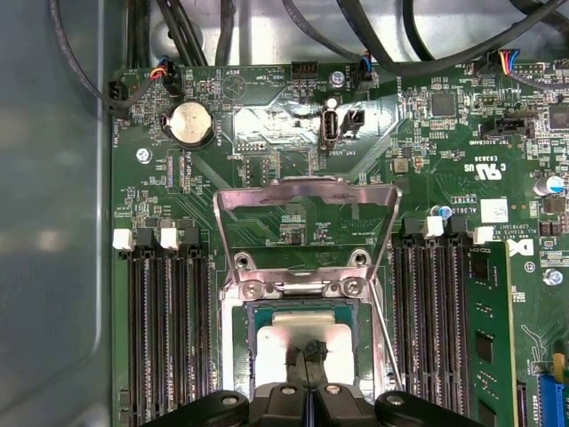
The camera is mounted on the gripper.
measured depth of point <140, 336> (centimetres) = 16.5
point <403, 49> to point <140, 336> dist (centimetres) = 19.9
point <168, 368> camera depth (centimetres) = 16.5
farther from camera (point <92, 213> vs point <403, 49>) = point <403, 49>
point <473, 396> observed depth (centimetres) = 15.9
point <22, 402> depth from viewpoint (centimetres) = 11.4
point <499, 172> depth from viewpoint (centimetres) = 17.2
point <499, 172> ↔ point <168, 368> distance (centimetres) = 18.6
